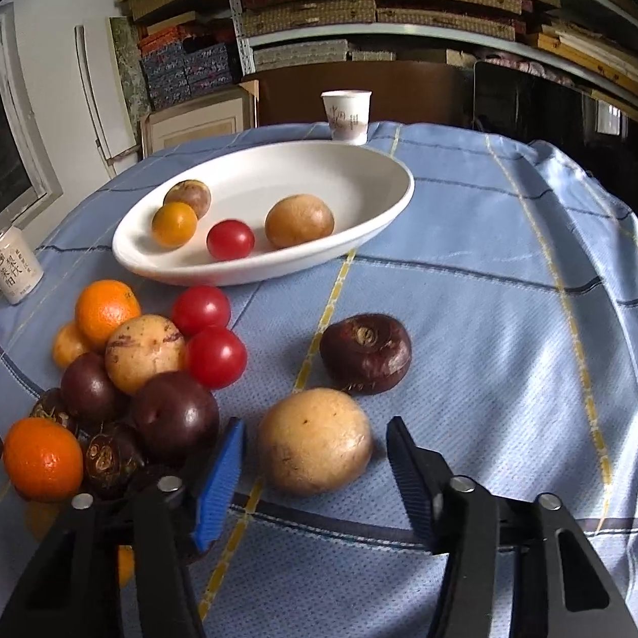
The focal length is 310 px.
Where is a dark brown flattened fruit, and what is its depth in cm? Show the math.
Pixel: (365, 353)
Opposite edges: (325, 368), (411, 339)
Span in pixels = √((411 − 325)² + (368 − 339)²) = 91 px
Physical span ≈ 4.1 cm
Distance from the camera = focal length × physical span / span in pixels = 310 × 4.1 / 91 = 14.0 cm
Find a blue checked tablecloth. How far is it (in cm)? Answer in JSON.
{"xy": [519, 313], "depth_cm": 16.3}
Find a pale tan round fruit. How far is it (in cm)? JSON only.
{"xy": [314, 441], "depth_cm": 10.3}
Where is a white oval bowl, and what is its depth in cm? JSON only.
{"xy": [367, 166], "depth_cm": 26.7}
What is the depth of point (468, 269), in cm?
19.2
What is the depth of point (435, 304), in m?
0.175
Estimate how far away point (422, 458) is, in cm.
9.2
